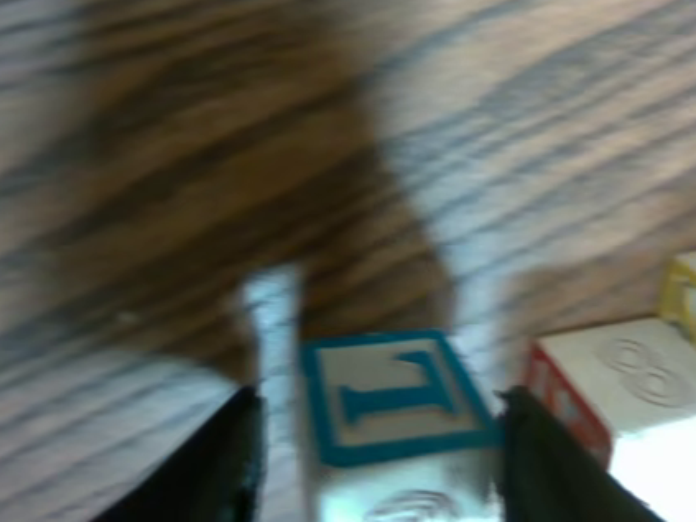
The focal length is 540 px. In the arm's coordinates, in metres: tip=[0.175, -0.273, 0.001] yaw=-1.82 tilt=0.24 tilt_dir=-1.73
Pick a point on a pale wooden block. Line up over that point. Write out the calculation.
Pale wooden block: at (649, 404)
Spot straight below the gripper: (370, 415)
Offset right in the picture ≈ 0.049 m
Offset up in the picture ≈ 0.002 m
Picture right, in the arm's axes = (cos(yaw), sin(yaw)) = (cos(-1.82), sin(-1.82)) = (-0.247, -0.969)
Picture up, in the arm's axes = (-sin(yaw), cos(yaw)) = (0.969, -0.247)
Move = offset right × picture right + offset up × picture up = 0.049 × (-0.247, -0.969) + 0.002 × (0.969, -0.247) = (-0.010, -0.048) m
Goal = tip + move = (0.175, -0.273) + (-0.010, -0.048) = (0.165, -0.321) m
Distance to move = √((-0.010)² + (-0.048)²) = 0.049 m
Lined up before the move (within 0.02 m)? 0.049 ≥ 0.02, so no
